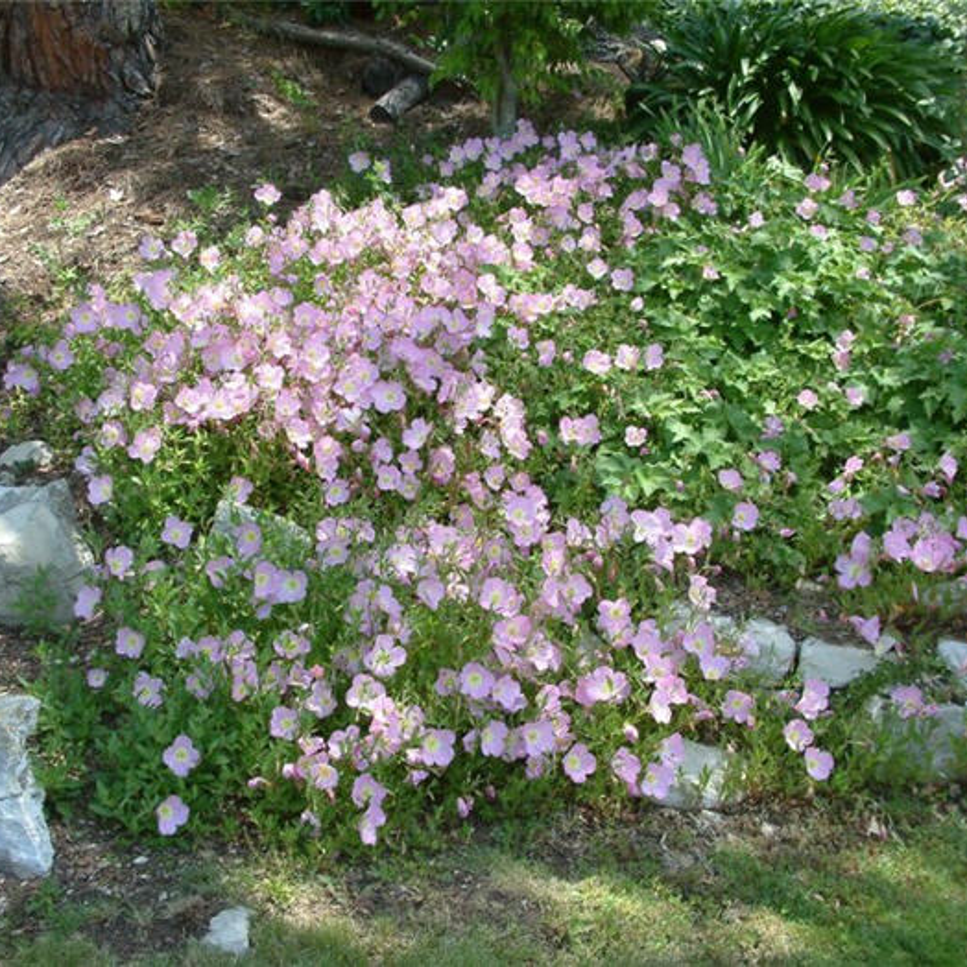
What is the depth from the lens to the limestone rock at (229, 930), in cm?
308.5
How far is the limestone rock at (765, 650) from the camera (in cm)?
387.7
